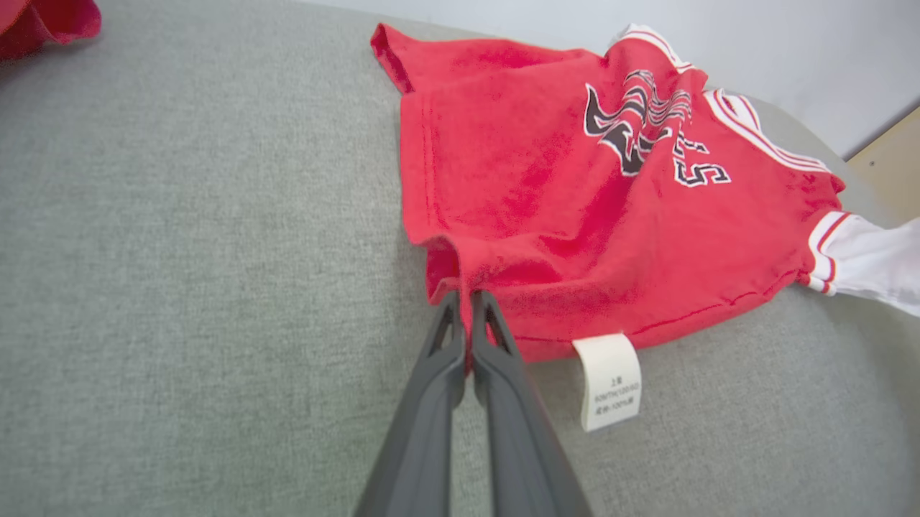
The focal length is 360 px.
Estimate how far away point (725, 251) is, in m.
0.201
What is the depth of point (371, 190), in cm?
16.2
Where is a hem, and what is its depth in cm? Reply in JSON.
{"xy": [415, 172], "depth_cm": 17.0}
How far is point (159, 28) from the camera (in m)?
0.207
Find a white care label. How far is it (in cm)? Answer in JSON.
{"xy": [609, 381], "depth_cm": 11.1}
